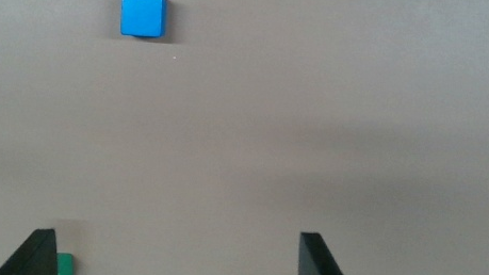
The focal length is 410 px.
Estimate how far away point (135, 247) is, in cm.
58.9
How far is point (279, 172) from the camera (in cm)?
57.1
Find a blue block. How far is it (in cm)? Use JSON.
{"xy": [144, 11], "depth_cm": 49.6}
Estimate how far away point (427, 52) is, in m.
0.546
